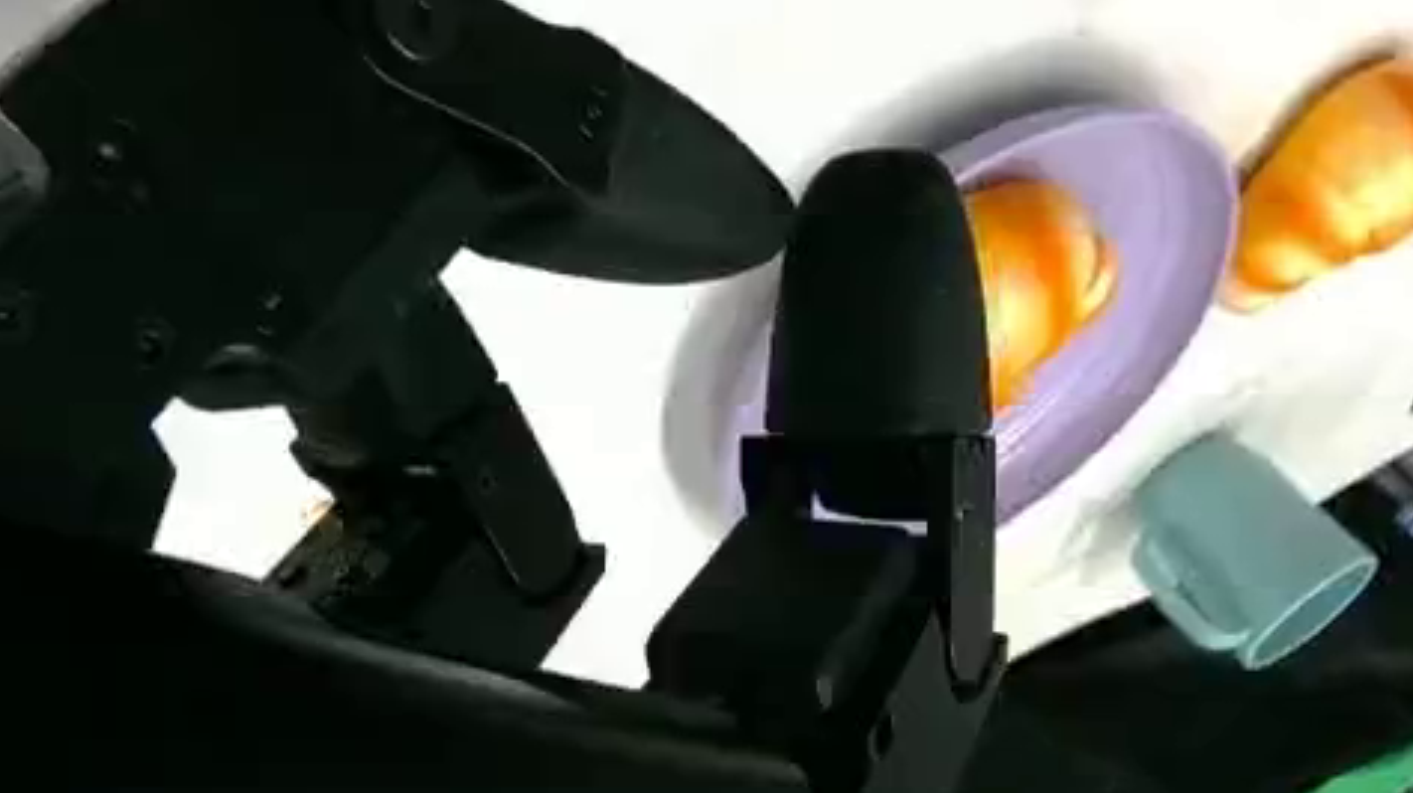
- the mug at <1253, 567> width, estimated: 4 in.
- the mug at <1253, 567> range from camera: 21 in.
